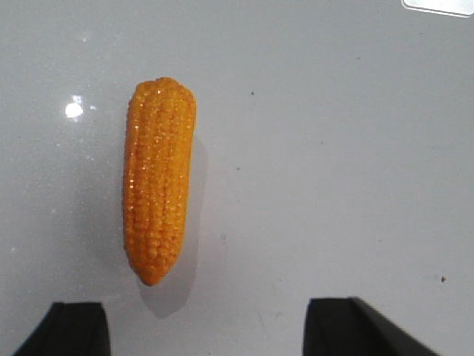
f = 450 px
The corn is roughly 1.6 inches across.
The physical length of the corn comes to roughly 5.3 inches.
From the lens, the corn is about 11.5 inches away.
